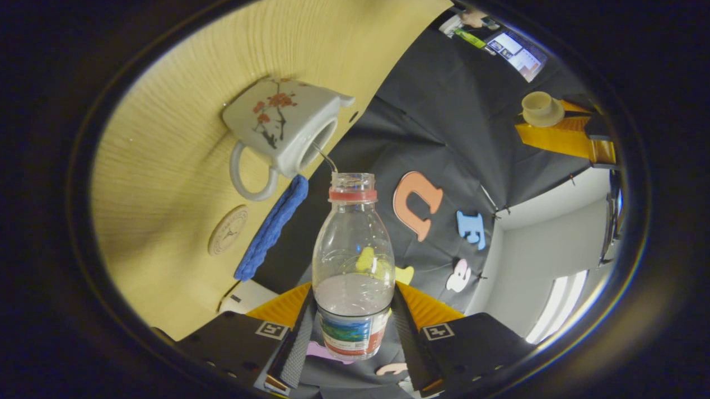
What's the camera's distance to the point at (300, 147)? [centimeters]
approximately 9.5 cm
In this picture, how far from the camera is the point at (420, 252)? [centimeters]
approximately 87.1 cm
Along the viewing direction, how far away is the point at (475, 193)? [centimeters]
approximately 125.1 cm
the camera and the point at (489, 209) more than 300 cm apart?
no
